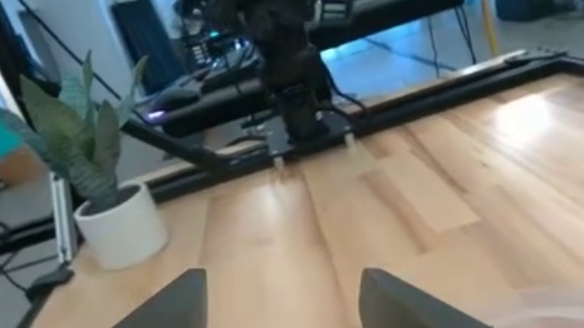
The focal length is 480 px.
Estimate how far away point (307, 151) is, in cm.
69.6
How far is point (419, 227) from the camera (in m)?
0.440
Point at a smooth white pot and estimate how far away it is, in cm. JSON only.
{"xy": [124, 233], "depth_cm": 55.8}
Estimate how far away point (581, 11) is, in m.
3.680
